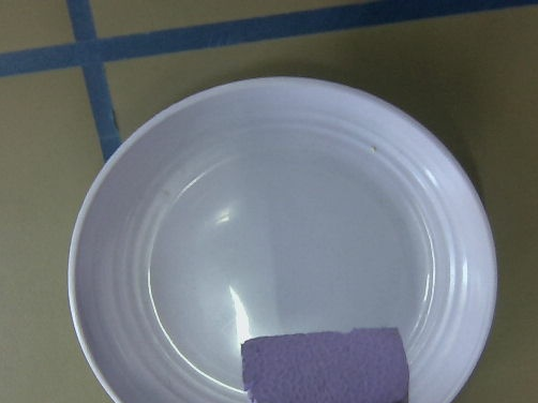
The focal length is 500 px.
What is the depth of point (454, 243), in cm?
23.9
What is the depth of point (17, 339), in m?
0.260
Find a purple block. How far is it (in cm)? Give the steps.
Pixel: (331, 383)
Endpoints: (247, 391), (407, 378)
Apparent span = sqrt((407 - 247)^2 + (391 - 378)^2) = 161 px
Real span ≈ 5.3 cm
Distance = focal length * real span / apparent span = 500 * 5.3 / 161 = 16.5 cm
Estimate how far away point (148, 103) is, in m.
0.225
